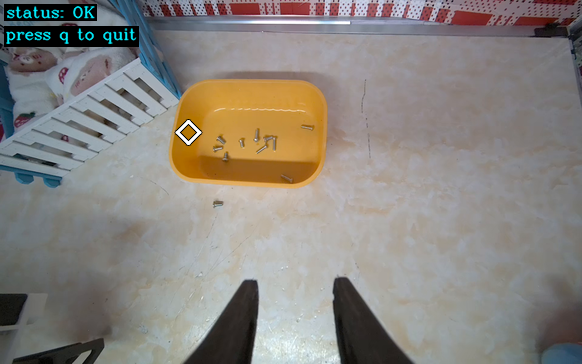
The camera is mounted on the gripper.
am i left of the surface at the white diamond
No

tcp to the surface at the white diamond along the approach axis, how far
Around 29.0 centimetres forward.

